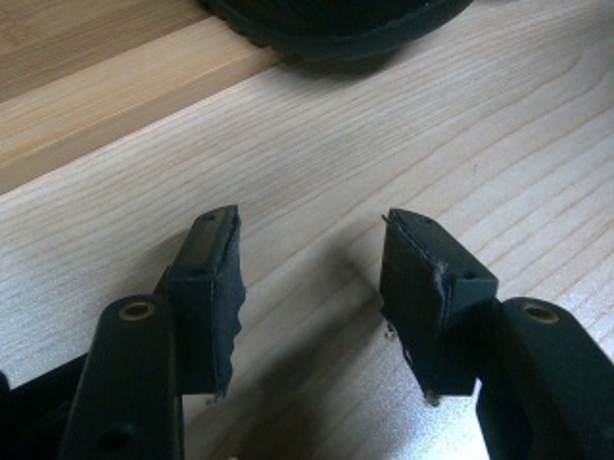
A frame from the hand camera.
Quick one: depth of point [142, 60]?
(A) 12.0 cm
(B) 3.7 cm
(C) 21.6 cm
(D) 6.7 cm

A

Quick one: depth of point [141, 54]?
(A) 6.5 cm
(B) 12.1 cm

B

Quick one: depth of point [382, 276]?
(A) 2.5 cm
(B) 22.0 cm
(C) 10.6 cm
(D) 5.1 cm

C

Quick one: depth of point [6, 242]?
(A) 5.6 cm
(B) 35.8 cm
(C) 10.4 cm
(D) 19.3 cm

C

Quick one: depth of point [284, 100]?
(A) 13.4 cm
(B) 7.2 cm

A

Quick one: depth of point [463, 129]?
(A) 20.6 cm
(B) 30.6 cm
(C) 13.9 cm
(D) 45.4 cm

C

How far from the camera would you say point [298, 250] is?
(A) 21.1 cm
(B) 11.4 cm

B

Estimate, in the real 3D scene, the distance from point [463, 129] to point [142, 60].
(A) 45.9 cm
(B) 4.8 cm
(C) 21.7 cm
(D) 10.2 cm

D

